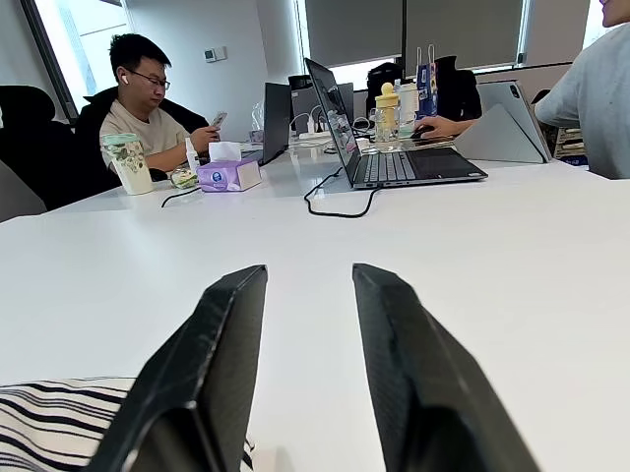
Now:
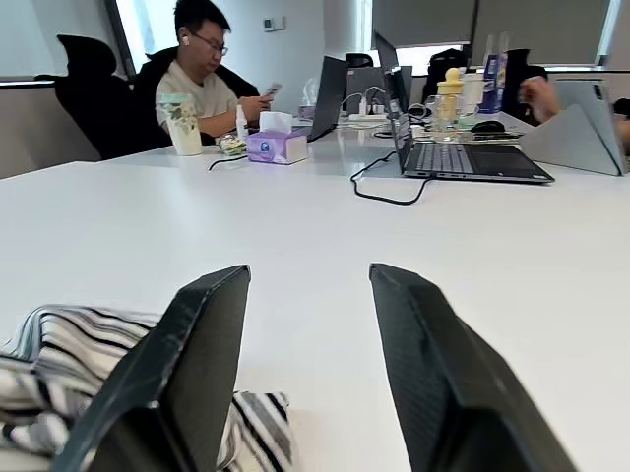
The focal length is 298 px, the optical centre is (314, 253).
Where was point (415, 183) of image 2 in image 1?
[364, 195]
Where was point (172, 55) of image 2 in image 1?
[113, 95]
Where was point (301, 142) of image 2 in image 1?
[253, 167]
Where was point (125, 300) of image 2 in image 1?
[80, 357]
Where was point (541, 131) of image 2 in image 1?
[471, 132]
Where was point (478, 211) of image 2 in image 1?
[423, 214]
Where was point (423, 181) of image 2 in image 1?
[371, 192]
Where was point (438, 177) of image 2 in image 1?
[384, 186]
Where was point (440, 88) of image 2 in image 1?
[378, 102]
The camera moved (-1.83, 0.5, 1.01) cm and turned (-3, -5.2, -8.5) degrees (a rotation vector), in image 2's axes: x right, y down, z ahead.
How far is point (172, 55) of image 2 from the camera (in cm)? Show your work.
In image 1: (113, 95)
Lens distortion: small
Corrected for the turn = (113, 95) rotated by (3, 5.2, 8.5) degrees = (170, 58)
Shift in y = 58 − 55 = 3 px, too small to triangulate
Estimated depth ≈ 116.5 cm
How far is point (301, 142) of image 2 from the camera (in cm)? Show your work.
In image 1: (253, 167)
Lens distortion: small
Corrected for the turn = (253, 167) rotated by (3, 5.2, 8.5) degrees = (294, 145)
Shift in x = 294 − 301 = -7 px, too small to triangulate
Estimated depth ≈ 75.0 cm
